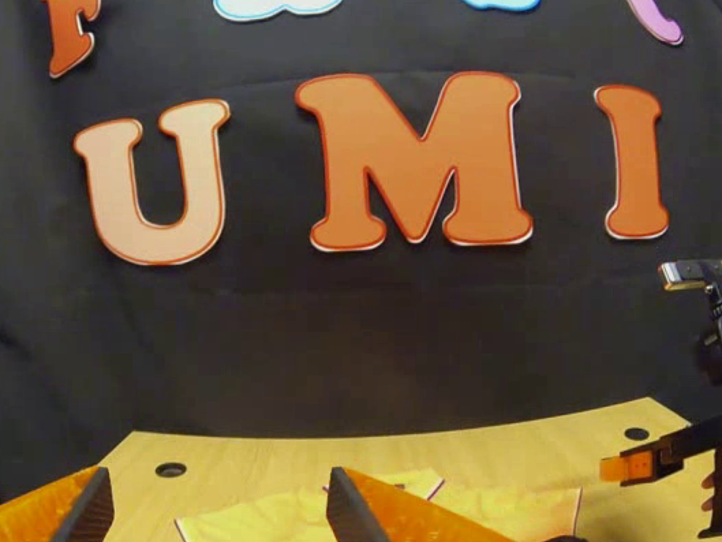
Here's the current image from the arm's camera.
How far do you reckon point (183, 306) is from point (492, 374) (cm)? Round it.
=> 60 cm
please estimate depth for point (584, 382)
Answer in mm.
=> 767 mm
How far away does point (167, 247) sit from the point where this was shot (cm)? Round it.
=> 74 cm
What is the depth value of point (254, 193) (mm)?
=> 733 mm
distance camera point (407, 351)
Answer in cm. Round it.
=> 78 cm
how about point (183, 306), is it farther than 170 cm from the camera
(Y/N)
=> N
